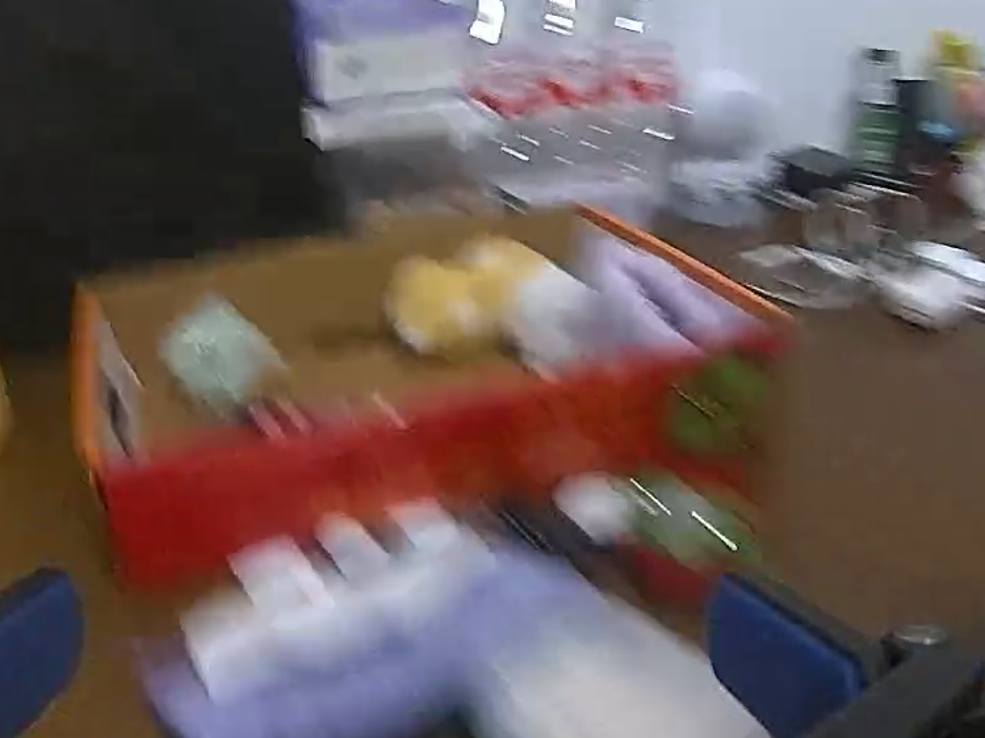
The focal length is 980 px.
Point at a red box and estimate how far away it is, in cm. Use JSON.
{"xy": [318, 478], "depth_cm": 40.5}
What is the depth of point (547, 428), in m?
0.429
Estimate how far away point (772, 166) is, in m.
0.852
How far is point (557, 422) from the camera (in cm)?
43.0
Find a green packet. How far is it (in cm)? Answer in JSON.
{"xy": [214, 355], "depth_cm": 55.1}
